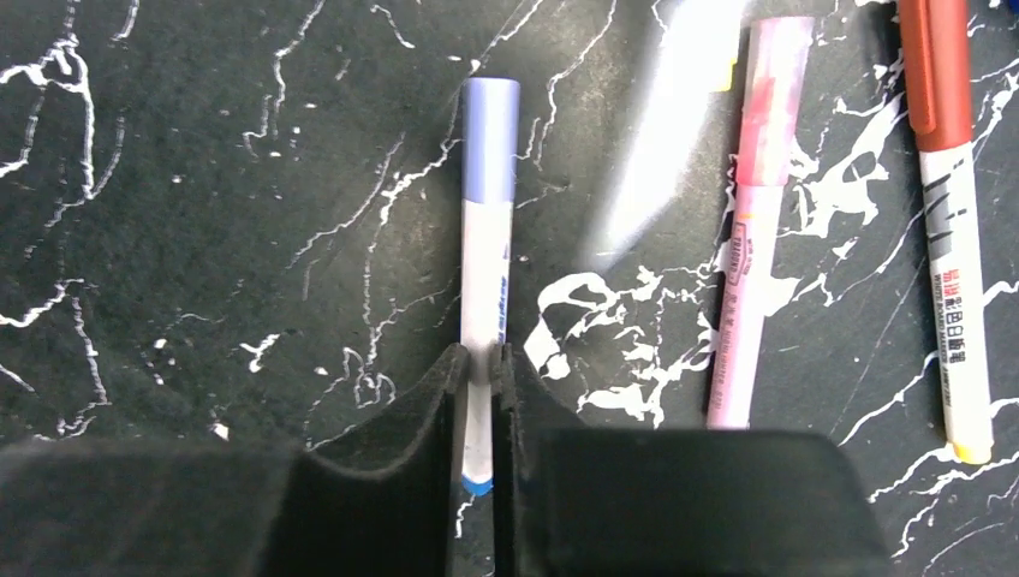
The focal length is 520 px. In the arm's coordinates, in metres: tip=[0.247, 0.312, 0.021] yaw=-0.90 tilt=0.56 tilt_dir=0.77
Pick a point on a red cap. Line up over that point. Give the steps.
Red cap: at (949, 126)
Spot straight below the gripper: (483, 341)
Error right in the image ≈ 0.114 m
Error up in the image ≈ 0.063 m
Image right, in the arm's axes = (cos(yaw), sin(yaw)) = (cos(-0.90), sin(-0.90)) = (0.622, -0.783)
Image up, in the arm's axes = (-sin(yaw), cos(yaw)) = (0.783, 0.622)
Move = error right × image right + error up × image up = 0.114 × (0.622, -0.783) + 0.063 × (0.783, 0.622) = (0.120, -0.050) m
New position = tip + move = (0.247, 0.312) + (0.120, -0.050) = (0.367, 0.262) m
Length of the move = √(0.120² + (-0.050)²) = 0.130 m
Lined up before moving (within 0.02 m)? 0.130 ≥ 0.02, so no
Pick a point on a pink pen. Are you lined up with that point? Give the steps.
Pink pen: at (780, 35)
Spot straight below the gripper: (483, 341)
Error right in the image ≈ 0.071 m
Error up in the image ≈ 0.083 m
Image right, in the arm's axes = (cos(yaw), sin(yaw)) = (cos(-0.90), sin(-0.90)) = (0.622, -0.783)
Image up, in the arm's axes = (-sin(yaw), cos(yaw)) = (0.783, 0.622)
Move = error right × image right + error up × image up = 0.071 × (0.622, -0.783) + 0.083 × (0.783, 0.622) = (0.109, -0.004) m
New position = tip + move = (0.247, 0.312) + (0.109, -0.004) = (0.356, 0.308) m
Length of the move = √(0.109² + (-0.004)²) = 0.109 m
Lined up (within 0.02 m)? 0.109 ≥ 0.02, so no
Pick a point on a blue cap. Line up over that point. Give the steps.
Blue cap: at (489, 93)
Spot straight below the gripper: (483, 341)
Error right in the image ≈ 0.003 m
Error up in the image ≈ 0.069 m
Image right, in the arm's axes = (cos(yaw), sin(yaw)) = (cos(-0.90), sin(-0.90)) = (0.622, -0.783)
Image up, in the arm's axes = (-sin(yaw), cos(yaw)) = (0.783, 0.622)
Move = error right × image right + error up × image up = 0.003 × (0.622, -0.783) + 0.069 × (0.783, 0.622) = (0.056, 0.041) m
New position = tip + move = (0.247, 0.312) + (0.056, 0.041) = (0.303, 0.353) m
Length of the move = √(0.056² + 0.041²) = 0.069 m
Lined up before moving (within 0.02 m)? 0.069 ≥ 0.02, so no
